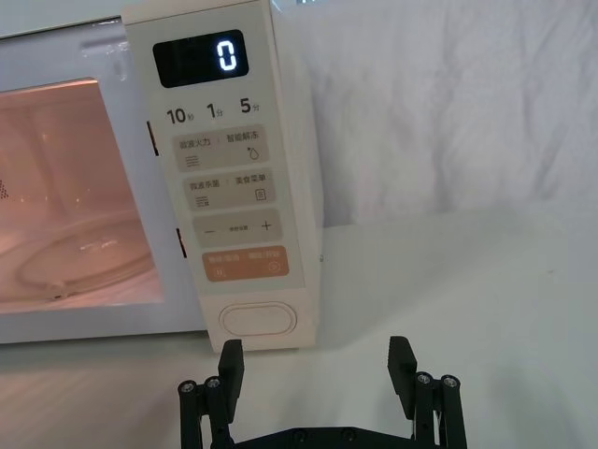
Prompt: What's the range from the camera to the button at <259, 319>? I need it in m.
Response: approximately 0.267 meters

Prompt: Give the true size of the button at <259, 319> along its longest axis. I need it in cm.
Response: approximately 5.7 centimeters

